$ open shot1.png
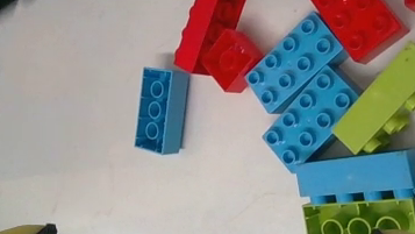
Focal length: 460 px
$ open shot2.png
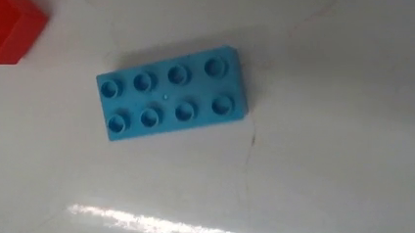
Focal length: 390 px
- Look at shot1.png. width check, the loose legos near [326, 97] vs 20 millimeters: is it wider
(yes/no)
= yes
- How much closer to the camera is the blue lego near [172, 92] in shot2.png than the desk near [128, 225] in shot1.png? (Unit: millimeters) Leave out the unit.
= 225
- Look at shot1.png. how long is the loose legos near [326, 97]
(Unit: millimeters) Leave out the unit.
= 62
